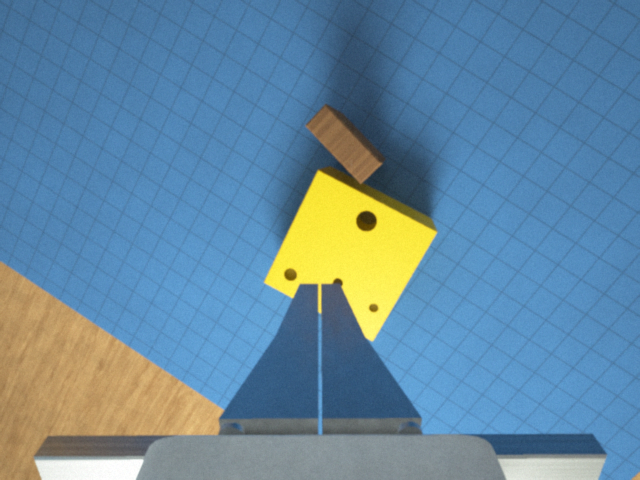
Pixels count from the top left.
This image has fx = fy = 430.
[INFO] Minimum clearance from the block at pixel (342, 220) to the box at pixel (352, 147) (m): 0.006
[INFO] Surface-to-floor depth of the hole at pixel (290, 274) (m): 0.006
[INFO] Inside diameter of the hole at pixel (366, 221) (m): 0.011
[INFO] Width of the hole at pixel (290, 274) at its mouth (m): 0.007
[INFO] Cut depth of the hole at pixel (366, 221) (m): 0.021
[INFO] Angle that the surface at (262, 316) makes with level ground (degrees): 0
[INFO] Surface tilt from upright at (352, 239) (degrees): 90
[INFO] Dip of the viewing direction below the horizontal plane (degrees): 74
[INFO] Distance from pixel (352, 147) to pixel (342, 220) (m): 0.043
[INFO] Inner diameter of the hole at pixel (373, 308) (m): 0.005
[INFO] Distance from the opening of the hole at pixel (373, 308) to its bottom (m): 0.004
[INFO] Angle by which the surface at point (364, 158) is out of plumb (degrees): 90
